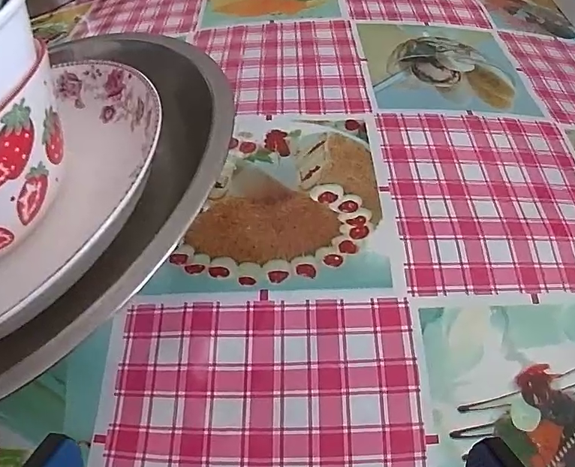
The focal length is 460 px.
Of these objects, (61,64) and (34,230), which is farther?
(61,64)

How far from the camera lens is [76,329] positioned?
0.377ft

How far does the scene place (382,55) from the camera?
30.7cm

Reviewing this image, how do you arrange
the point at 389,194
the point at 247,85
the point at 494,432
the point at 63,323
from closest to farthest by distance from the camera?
the point at 63,323 → the point at 494,432 → the point at 389,194 → the point at 247,85

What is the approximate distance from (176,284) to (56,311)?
7.7cm

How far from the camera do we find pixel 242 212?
0.731 ft

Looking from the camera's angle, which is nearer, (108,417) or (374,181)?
(108,417)

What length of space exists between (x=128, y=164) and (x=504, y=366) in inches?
7.04

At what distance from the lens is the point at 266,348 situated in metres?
0.179

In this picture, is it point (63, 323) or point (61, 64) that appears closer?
point (63, 323)

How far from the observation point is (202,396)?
6.58 inches

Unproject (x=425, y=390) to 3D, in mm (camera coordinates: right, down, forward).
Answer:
(54, 59, 164)

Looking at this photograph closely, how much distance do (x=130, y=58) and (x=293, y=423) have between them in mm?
196

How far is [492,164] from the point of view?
0.783ft

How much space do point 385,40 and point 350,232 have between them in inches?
7.37

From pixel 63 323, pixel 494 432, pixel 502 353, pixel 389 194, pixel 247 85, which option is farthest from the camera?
pixel 247 85

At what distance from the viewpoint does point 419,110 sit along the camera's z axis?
266 mm

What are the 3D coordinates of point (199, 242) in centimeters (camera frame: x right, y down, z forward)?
(-4.1, 0.4, 21.3)

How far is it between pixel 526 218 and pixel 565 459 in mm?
120

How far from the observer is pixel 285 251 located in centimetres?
20.7

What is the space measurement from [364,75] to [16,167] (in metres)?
0.222

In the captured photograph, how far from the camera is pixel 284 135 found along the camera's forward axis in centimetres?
25.6

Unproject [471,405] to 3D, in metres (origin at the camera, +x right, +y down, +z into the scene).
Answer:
(0.072, 0.064, 0.159)
